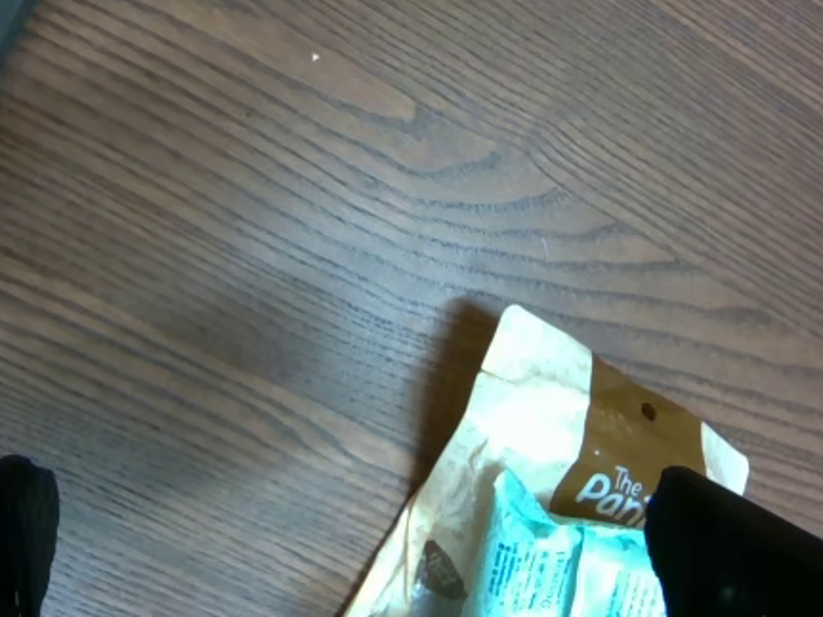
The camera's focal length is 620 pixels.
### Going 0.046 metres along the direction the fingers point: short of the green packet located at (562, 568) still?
Yes

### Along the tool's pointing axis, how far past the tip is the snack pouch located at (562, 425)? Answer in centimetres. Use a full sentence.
The snack pouch located at (562, 425) lies ahead of the gripper tips, along the gripper axis, by 10 centimetres.

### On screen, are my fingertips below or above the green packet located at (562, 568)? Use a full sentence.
In the camera image, the fingertips are above the green packet located at (562, 568).

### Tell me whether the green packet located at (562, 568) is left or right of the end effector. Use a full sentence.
Horizontally, the green packet located at (562, 568) is offset from the gripper to the right.

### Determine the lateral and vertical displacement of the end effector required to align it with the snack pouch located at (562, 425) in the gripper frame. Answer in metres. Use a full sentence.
To center the snack pouch located at (562, 425) on the tool axis, the gripper moves 0.08 metres right and 0.07 metres down.

